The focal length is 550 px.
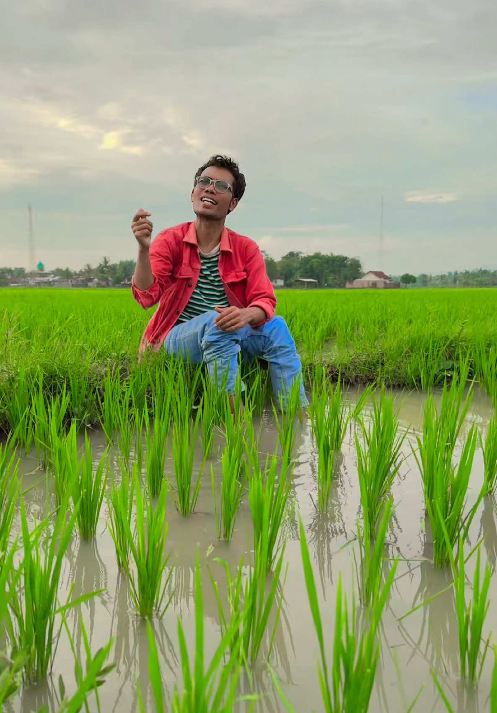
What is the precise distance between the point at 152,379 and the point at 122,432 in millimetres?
752

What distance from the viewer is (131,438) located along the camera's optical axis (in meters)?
2.32

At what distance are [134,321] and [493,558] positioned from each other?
140 inches

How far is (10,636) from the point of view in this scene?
3.36 feet

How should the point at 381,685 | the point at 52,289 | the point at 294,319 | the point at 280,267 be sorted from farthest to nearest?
the point at 280,267, the point at 52,289, the point at 294,319, the point at 381,685

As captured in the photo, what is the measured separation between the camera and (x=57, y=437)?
5.43 ft

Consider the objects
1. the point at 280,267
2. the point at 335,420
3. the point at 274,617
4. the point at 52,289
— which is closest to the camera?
the point at 274,617

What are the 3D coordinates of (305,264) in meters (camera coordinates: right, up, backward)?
(5.42, 8.76, -52.16)

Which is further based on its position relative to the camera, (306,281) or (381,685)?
(306,281)

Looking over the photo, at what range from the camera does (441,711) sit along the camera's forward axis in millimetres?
929

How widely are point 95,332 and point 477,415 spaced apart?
2.43 metres

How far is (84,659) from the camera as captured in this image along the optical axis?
1047 millimetres

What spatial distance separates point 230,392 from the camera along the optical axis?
244 cm

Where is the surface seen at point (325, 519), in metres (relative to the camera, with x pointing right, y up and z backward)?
(0.23, -0.49, -1.63)

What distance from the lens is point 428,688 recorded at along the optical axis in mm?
981

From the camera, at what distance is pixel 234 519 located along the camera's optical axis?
1551mm

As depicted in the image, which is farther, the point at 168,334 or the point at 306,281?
the point at 306,281

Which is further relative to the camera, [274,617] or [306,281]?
[306,281]

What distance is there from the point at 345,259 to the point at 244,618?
56666 millimetres

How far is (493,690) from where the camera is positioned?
0.75 meters

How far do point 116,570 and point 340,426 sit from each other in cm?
106

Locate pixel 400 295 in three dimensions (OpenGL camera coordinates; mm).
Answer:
(3393, 1363, -12172)

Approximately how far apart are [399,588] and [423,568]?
0.43 feet
